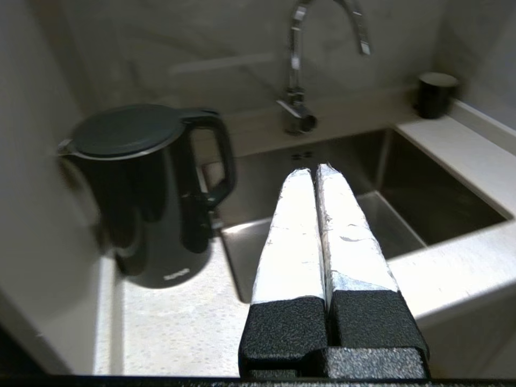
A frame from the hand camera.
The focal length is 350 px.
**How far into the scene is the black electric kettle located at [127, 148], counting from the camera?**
37 centimetres

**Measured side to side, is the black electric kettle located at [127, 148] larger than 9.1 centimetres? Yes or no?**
Yes

